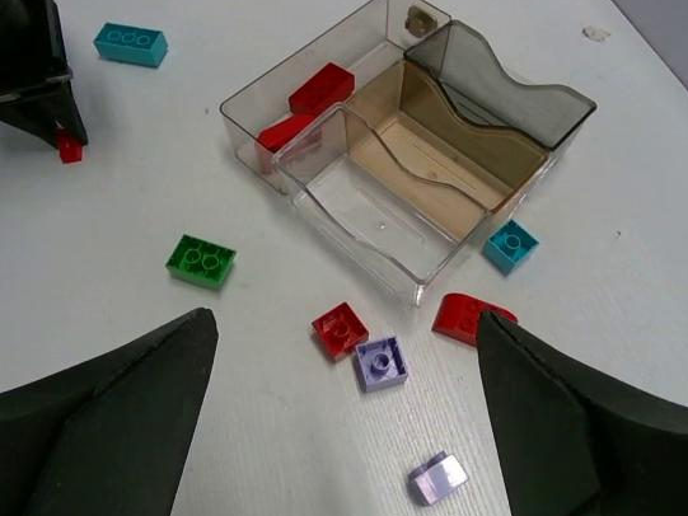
Distance, the green lego @ <202, 259> to the long cyan lego @ <131, 40>? Report lengths in m. Return JSON.
Answer:
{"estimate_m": 0.280}
Depth estimate for the purple lego @ <382, 361>, please. Report lengths in m. Return JSON.
Answer:
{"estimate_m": 0.375}
how far away is the small red lego @ <338, 331> from the camera in this shot
Report lengths in m. Return JSON.
Answer:
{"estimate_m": 0.384}
what is distance between the spot at <188, 244> and the purple lego @ <382, 361>
Report lengths in m. Return JSON.
Answer:
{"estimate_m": 0.186}
How much distance separates the camera from the spot at <450, 211>? Report lengths in m. Return JSON.
Answer:
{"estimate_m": 0.445}
What is the distance between the camera and the green lego @ <202, 259>? Report lengths in m. Return JSON.
Answer:
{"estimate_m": 0.404}
Which is at a greater distance from the camera, the long cyan lego @ <131, 40> or the spot at <182, 240>? Return JSON.
Answer:
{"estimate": "long cyan lego @ <131, 40>"}
